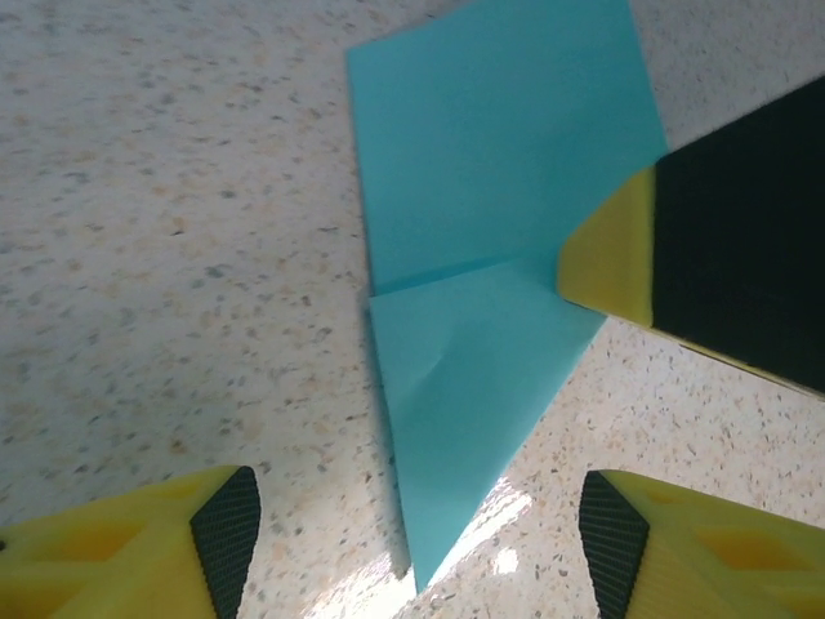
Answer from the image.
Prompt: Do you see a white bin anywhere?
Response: No

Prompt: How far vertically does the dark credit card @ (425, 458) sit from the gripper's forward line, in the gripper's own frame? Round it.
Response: I don't see any dark credit card in this image.

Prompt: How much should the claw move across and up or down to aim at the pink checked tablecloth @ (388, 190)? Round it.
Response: I'd need a view that shows the pink checked tablecloth, and this one doesn't.

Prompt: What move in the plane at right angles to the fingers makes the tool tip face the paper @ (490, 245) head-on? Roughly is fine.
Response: It needs 25 mm to the right and 10 mm up.

